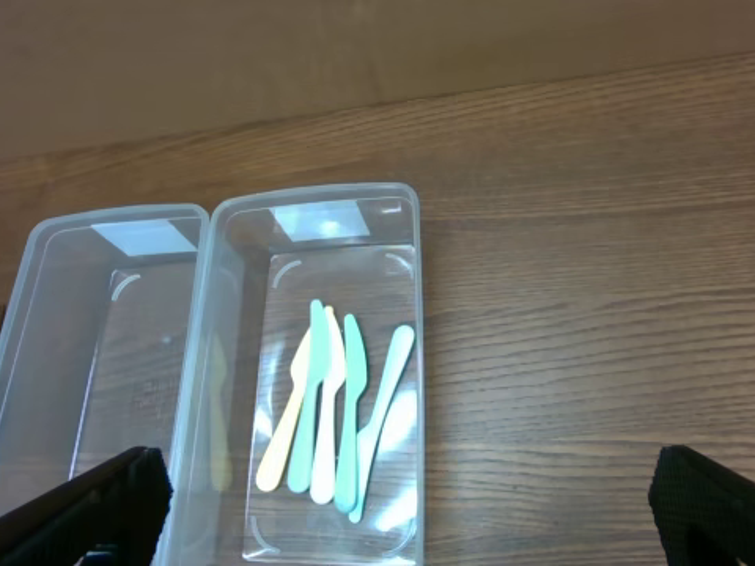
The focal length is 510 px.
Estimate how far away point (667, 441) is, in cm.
41.1
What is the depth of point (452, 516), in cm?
42.0
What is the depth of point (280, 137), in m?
0.598
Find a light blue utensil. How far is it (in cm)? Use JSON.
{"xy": [401, 343], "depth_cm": 47.3}
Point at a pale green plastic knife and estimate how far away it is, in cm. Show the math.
Position in the image: (301, 461)
Endpoints: (298, 493), (323, 314)
Size in pixels = √((323 - 298)² + (493 - 314)²) = 181 px
Physical size ≈ 16.3 cm
Distance = focal length · physical size / size in pixels = 510 · 16.3 / 181 = 45.9 cm
